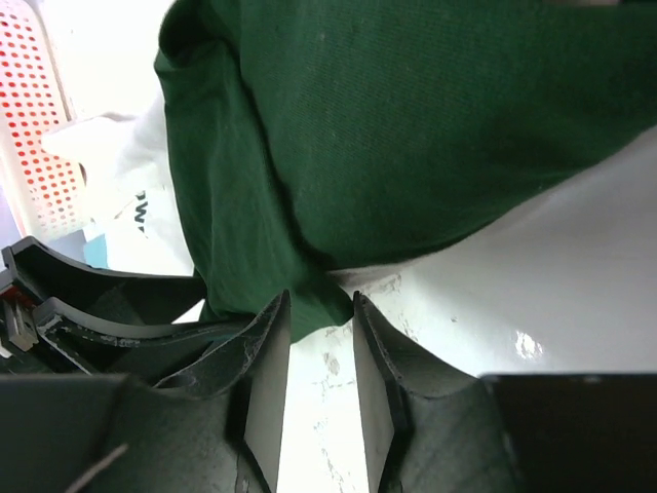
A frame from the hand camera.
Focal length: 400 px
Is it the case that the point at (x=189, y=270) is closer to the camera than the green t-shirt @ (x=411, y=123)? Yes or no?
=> No
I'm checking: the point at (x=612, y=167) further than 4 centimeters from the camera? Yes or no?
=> Yes
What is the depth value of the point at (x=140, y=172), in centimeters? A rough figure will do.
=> About 38 centimeters from the camera.
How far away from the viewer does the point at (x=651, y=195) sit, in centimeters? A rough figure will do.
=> Roughly 10 centimeters from the viewpoint.
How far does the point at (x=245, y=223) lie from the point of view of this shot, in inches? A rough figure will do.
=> About 7 inches from the camera.
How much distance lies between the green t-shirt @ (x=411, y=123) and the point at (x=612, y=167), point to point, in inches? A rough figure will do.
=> Close to 2 inches.
